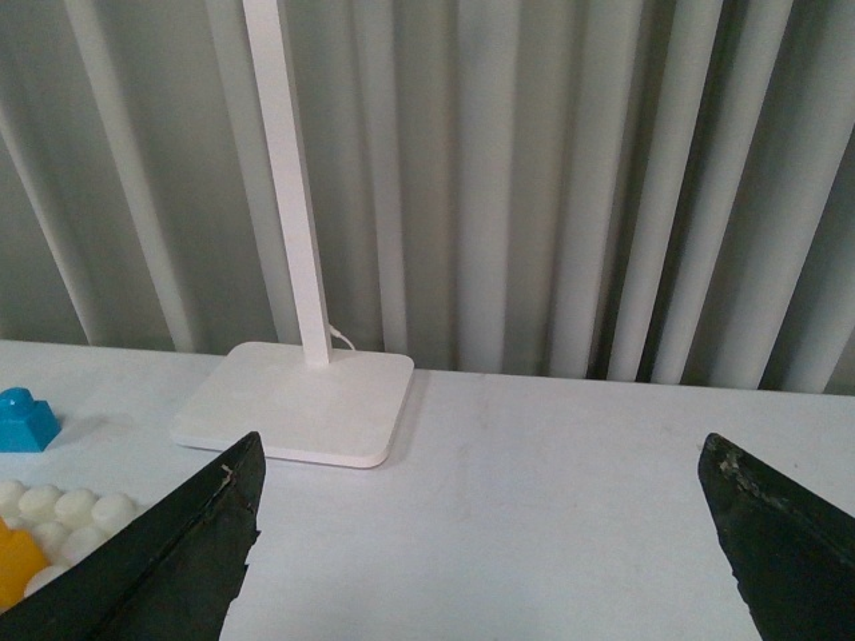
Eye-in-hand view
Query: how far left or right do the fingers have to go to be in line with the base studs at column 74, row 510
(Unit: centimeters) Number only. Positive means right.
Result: -26.0
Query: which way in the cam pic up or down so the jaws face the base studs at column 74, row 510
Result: down
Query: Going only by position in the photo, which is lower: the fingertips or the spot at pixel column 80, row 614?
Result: the spot at pixel column 80, row 614
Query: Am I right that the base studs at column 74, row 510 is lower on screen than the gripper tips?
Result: yes
